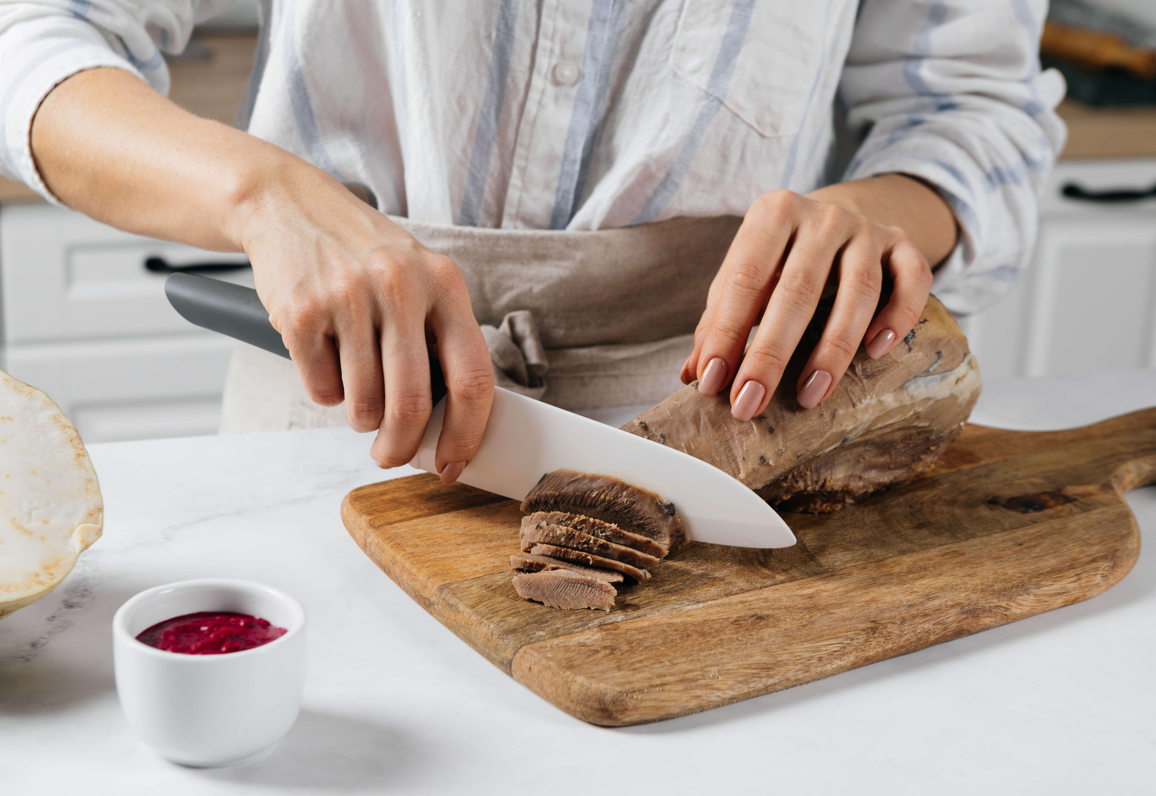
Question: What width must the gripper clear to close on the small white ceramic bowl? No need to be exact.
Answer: 0.06 m

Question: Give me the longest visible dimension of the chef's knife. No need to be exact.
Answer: 0.29 m

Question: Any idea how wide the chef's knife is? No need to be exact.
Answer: 0.04 m

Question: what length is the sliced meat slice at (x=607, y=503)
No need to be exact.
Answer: 0.06 m

